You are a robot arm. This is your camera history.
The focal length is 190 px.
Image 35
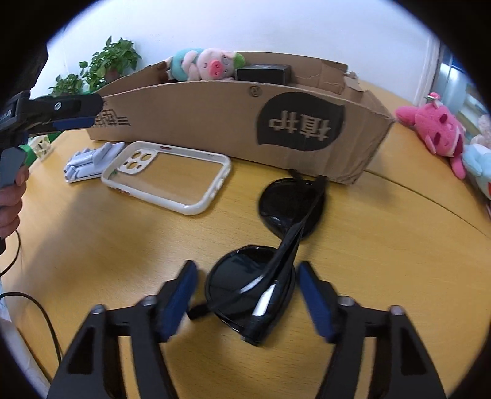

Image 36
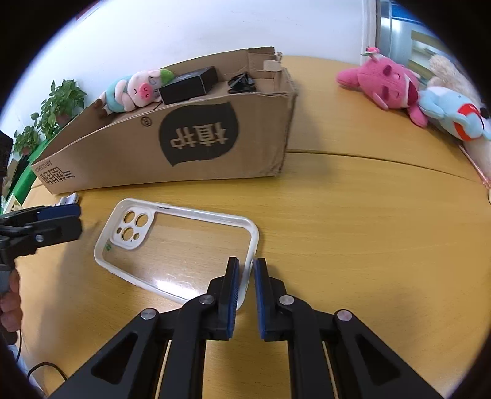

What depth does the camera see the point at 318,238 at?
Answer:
around 0.14 m
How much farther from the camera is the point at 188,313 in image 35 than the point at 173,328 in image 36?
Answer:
0.04 m
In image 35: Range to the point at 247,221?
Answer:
around 0.15 m
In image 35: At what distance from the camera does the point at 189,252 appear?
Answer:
around 0.13 m
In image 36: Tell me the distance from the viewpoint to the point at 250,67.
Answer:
around 0.33 m
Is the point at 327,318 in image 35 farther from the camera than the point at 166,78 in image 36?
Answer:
nope
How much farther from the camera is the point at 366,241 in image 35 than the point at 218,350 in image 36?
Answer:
0.04 m
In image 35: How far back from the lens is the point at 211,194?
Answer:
around 0.16 m
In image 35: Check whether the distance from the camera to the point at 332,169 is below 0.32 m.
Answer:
yep
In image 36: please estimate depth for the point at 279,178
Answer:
around 0.17 m
